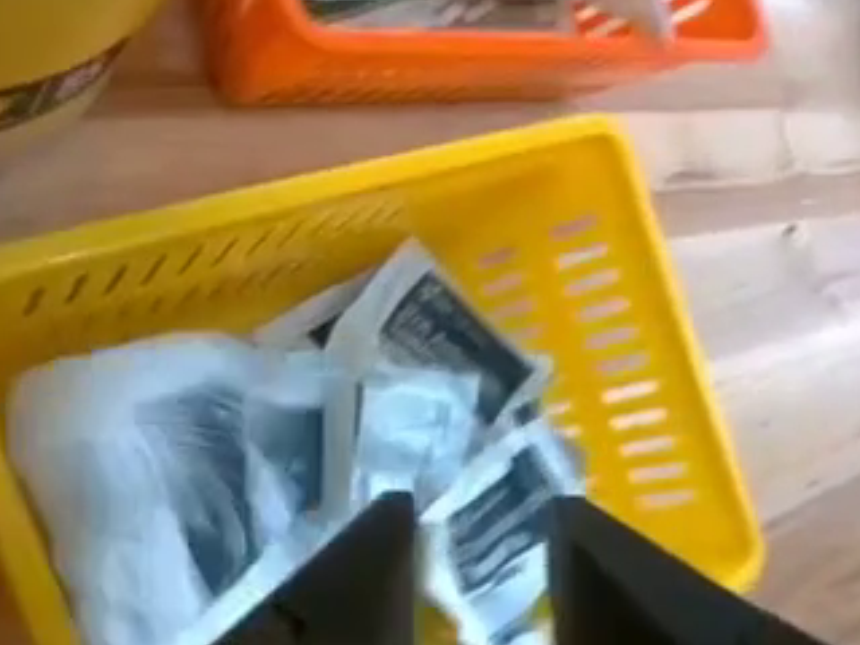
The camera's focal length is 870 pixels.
Moving straight along its axis, the tool tip reaches the level of the orange basket at (280, 57) after three inches.
From the hand's current position, the orange basket at (280, 57) is to the left.
